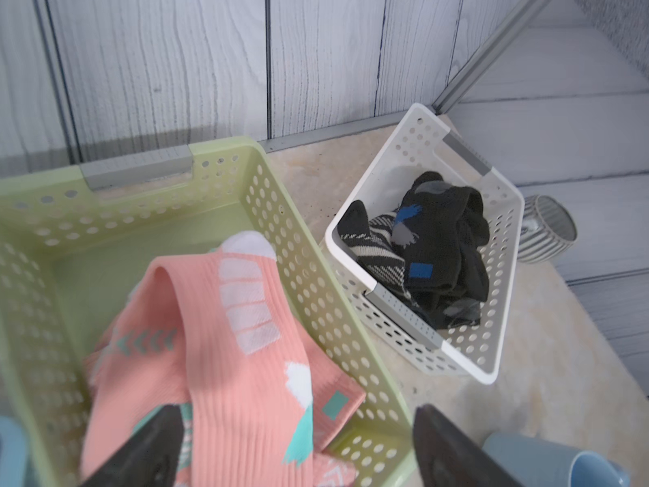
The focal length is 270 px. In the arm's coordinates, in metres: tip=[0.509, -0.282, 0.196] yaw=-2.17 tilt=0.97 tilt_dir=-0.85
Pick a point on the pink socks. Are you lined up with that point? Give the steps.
Pink socks: at (228, 337)
Spot straight below the gripper: (241, 408)
Error right in the picture ≈ -0.014 m
Error up in the picture ≈ 0.038 m
Picture right, in the arm's axes = (cos(yaw), sin(yaw)) = (cos(-2.17), sin(-2.17)) = (-0.564, -0.826)
Picture up, in the arm's axes = (-sin(yaw), cos(yaw)) = (0.826, -0.564)
Move = error right · picture right + error up · picture up = -0.014 · (-0.564, -0.826) + 0.038 · (0.826, -0.564) = (0.039, -0.010) m
Target = tip + move = (0.509, -0.282) + (0.039, -0.010) = (0.548, -0.292) m
Distance to move = √(0.039² + (-0.010)²) = 0.040 m
Lined up (within 0.02 m)? 0.040 ≥ 0.02, so no
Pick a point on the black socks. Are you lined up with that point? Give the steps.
Black socks: at (438, 253)
Spot straight below the gripper: (241, 408)
Error right in the picture ≈ 0.196 m
Error up in the picture ≈ 0.133 m
Picture right, in the arm's axes = (cos(yaw), sin(yaw)) = (cos(-2.17), sin(-2.17)) = (-0.564, -0.826)
Picture up, in the arm's axes = (-sin(yaw), cos(yaw)) = (0.826, -0.564)
Move = error right · picture right + error up · picture up = 0.196 · (-0.564, -0.826) + 0.133 · (0.826, -0.564) = (-0.001, -0.237) m
Target = tip + move = (0.509, -0.282) + (-0.001, -0.237) = (0.508, -0.519) m
Distance to move = √((-0.001)² + (-0.237)²) = 0.237 m
Lined up (within 0.02 m)? 0.237 ≥ 0.02, so no
